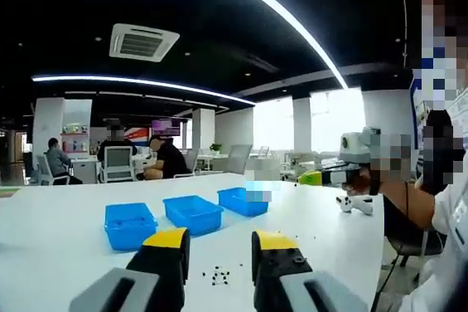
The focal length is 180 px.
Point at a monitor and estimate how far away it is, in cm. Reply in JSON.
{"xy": [161, 127], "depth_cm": 329.0}
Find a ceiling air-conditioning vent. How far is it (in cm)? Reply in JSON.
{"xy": [137, 42], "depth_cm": 194.3}
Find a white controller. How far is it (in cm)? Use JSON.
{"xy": [347, 202], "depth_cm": 46.7}
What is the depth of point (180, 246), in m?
0.088
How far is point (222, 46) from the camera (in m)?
2.614
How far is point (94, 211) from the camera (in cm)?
47.8
